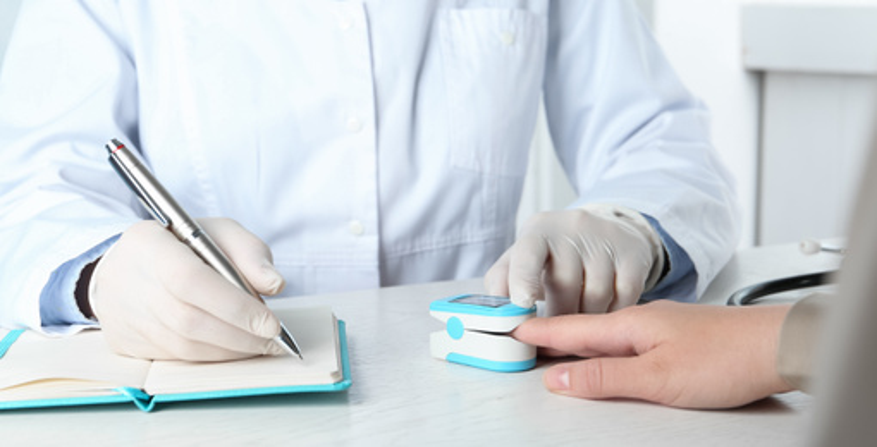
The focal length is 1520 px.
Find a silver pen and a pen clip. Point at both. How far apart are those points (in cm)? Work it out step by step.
Silver pen: pixel (183, 224), depth ≈ 74.6 cm
Pen clip: pixel (141, 193), depth ≈ 73.7 cm
Difference in the image plane ≈ 2.4 cm
Depth difference = 74.6 − 73.7 = 0.9 cm
Total distance = √(difference in the image plane² + depth difference²) = √(2.4² + 0.9²) = 2.6 cm
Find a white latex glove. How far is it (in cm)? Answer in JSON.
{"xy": [184, 296], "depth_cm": 71.3}
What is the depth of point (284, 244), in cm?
100.8
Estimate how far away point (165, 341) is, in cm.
71.6
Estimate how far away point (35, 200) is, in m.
0.879
